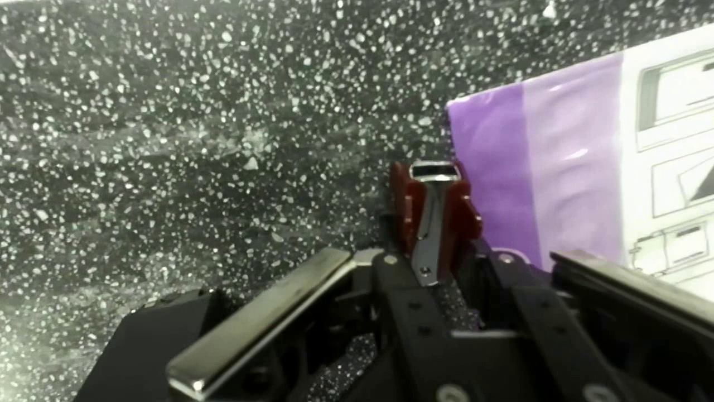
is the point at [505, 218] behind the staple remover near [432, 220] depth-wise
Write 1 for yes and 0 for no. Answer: 1
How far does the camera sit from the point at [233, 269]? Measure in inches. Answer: ~7.2 in
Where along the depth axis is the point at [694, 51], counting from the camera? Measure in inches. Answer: ~6.6 in
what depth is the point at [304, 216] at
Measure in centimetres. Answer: ~17.9 cm
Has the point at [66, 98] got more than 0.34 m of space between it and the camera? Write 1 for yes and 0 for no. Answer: 0
